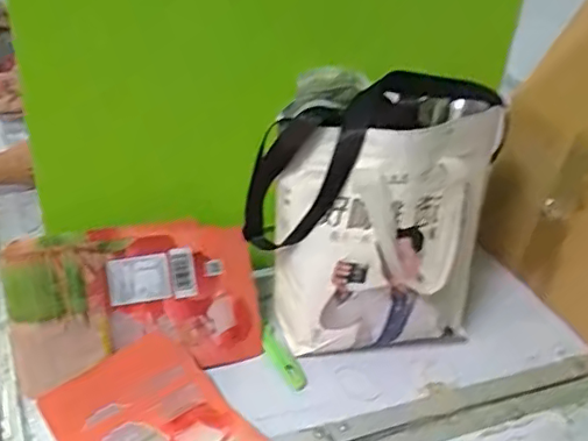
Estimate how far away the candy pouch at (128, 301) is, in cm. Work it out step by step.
Edges: (8, 323), (254, 282)
Real size ≈ 27.5 cm
Size in pixels = √((254 - 8)² + (323 - 282)²) = 249 px
Focal length ≈ 650 px
Distance = focal length × real size / size in pixels = 650 × 27.5 / 249 = 71.8 cm
